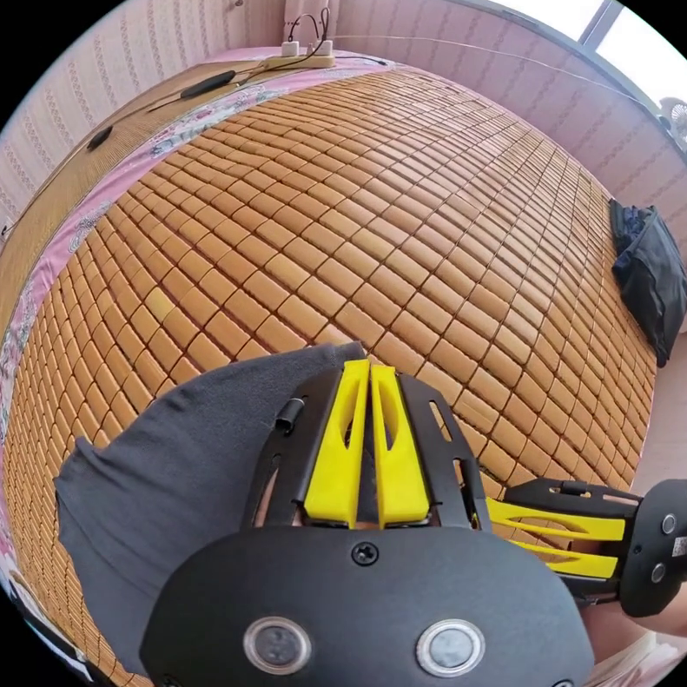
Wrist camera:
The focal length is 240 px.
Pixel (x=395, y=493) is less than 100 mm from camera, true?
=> Yes
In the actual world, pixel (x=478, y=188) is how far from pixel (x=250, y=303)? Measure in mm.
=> About 322 mm
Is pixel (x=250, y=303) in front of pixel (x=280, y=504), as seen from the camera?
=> No
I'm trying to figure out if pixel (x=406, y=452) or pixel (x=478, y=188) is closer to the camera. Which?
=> Pixel (x=406, y=452)
